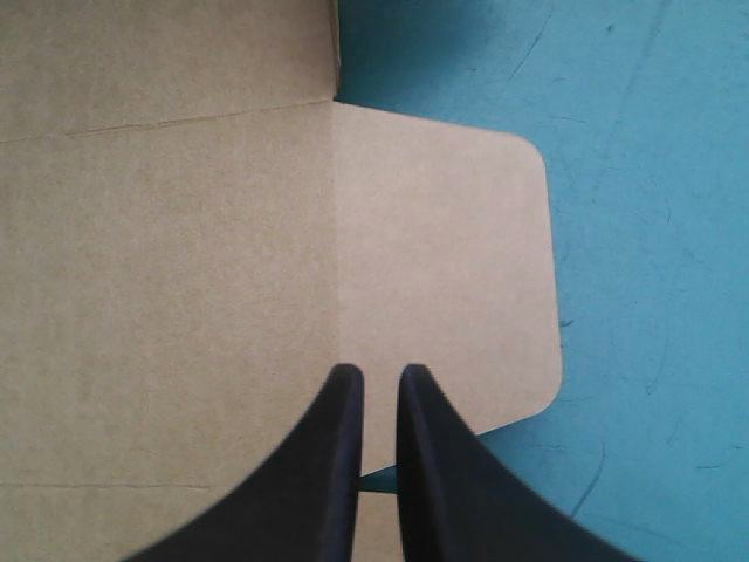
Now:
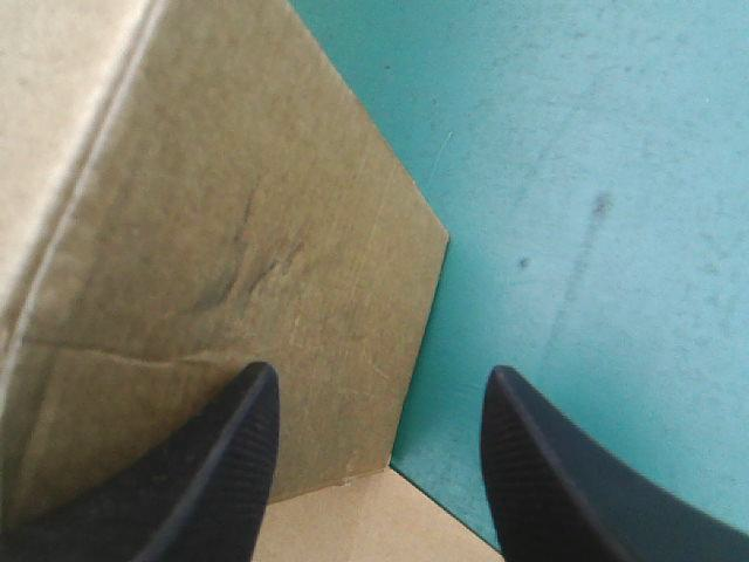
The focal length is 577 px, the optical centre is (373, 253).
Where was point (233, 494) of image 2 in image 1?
on the gripper
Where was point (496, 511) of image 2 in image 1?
on the gripper
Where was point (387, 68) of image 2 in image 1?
out of view
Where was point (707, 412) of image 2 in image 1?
[743, 133]
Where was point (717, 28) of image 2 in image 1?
out of view
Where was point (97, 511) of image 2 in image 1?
on the gripper
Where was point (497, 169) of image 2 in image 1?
out of view
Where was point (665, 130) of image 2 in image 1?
out of view
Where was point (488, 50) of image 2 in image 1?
out of view
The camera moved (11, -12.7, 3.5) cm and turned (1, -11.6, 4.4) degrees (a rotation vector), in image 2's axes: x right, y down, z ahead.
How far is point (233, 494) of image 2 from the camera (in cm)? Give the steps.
Match in image 1: it moves with the camera, so can't triangulate
Depth ≈ 9.1 cm
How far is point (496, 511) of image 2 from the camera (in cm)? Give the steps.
Match in image 1: it moves with the camera, so can't triangulate
Depth ≈ 10.9 cm
